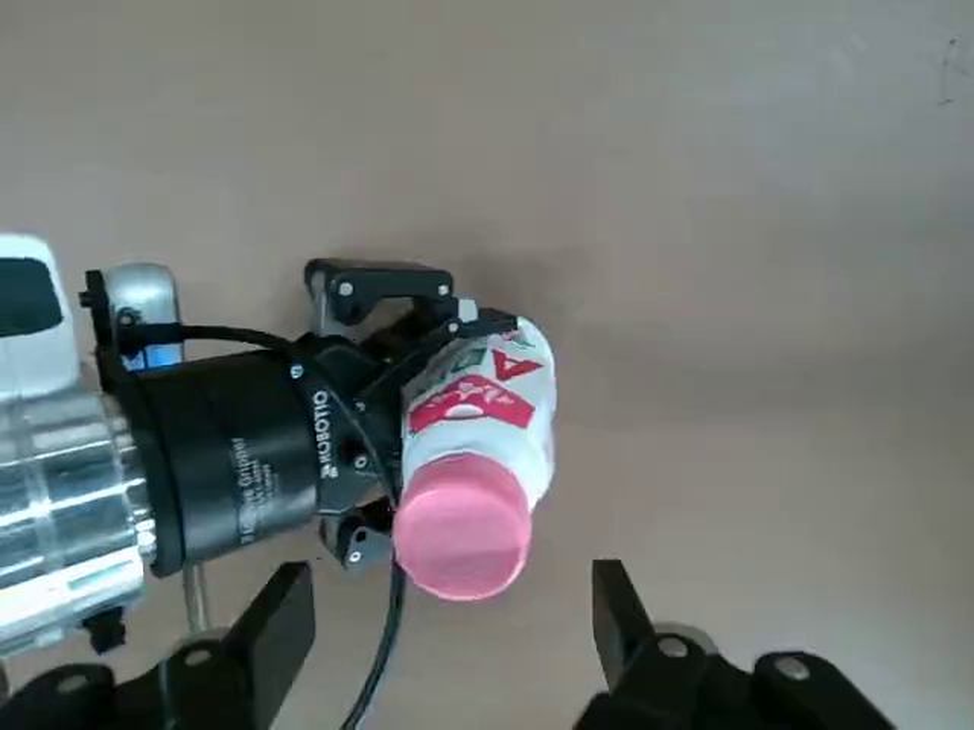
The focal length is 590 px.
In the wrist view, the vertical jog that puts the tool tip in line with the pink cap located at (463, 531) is 6 mm up.
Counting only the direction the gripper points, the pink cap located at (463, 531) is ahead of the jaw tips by 13 mm.
